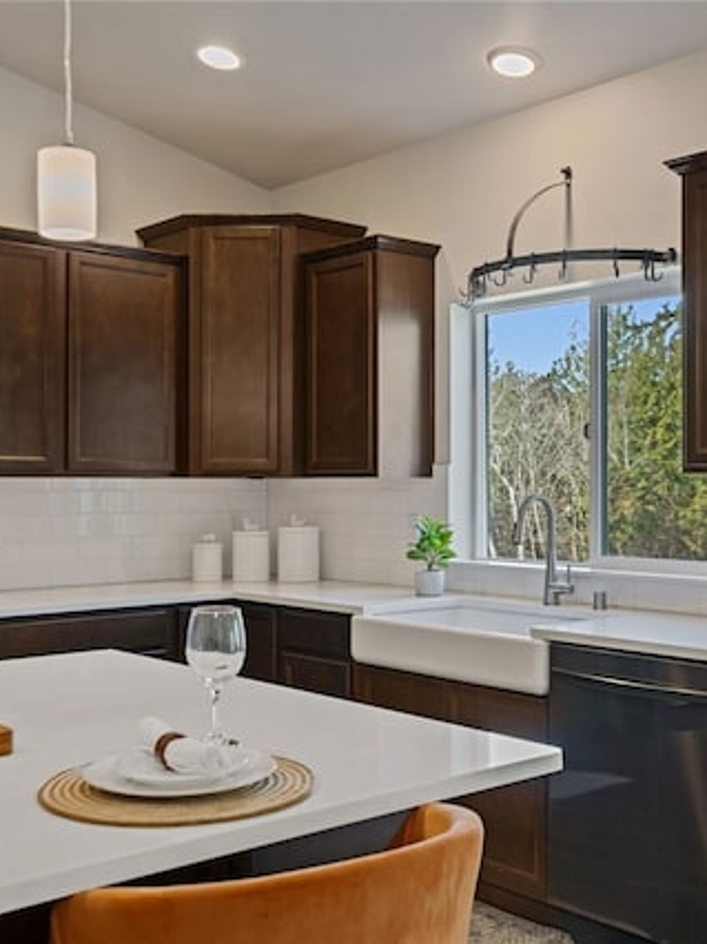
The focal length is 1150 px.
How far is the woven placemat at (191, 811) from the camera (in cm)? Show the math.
Opposite edges: (37, 802), (312, 788)
Actual size ≈ 35.8 cm
Size in pixels = √((312 − 37)² + (802 − 788)²) = 275 px
Distance = focal length × actual size / size in pixels = 1150 × 35.8 / 275 = 149.7 cm
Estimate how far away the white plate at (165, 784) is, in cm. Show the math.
Opposite edges: (82, 778), (276, 769)
Actual size ≈ 26.5 cm
Size in pixels = √((276 − 82)² + (778 − 769)²) = 194 px
Distance = focal length × actual size / size in pixels = 1150 × 26.5 / 194 = 157.1 cm
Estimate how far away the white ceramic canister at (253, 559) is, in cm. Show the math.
Opposite edges: (250, 529), (250, 583)
Actual size ≈ 24.0 cm
Size in pixels = 583 − 529 = 54 px
Distance = focal length × actual size / size in pixels = 1150 × 24.0 / 54 = 511.1 cm
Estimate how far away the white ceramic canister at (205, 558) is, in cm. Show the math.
Opposite edges: (207, 534), (207, 583)
Actual size ≈ 22.1 cm
Size in pixels = 583 − 534 = 49 px
Distance = focal length × actual size / size in pixels = 1150 × 22.1 / 49 = 518.7 cm
